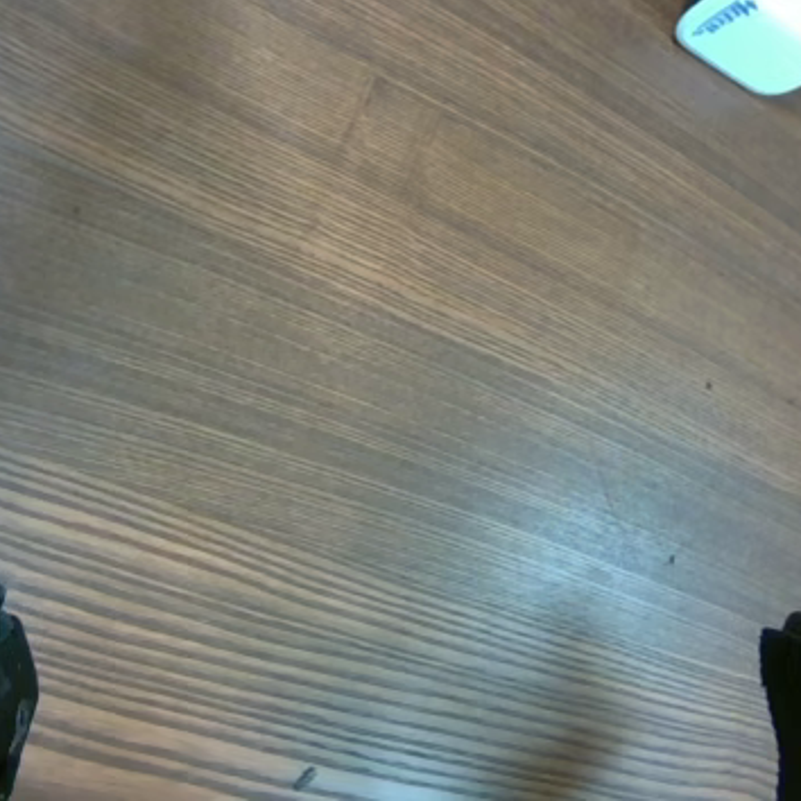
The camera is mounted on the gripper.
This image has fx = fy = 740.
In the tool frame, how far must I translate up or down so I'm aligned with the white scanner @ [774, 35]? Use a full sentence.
The TCP, moving up or down in the tool frame to center on the white scanner @ [774, 35], needs to go 3 inches up.
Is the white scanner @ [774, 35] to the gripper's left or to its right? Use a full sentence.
Compared with the jaws, the white scanner @ [774, 35] is off to the right.
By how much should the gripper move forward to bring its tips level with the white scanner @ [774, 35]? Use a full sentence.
Projected onto the approach axis, the distance from the fingertips to the white scanner @ [774, 35] comes to 14 inches.
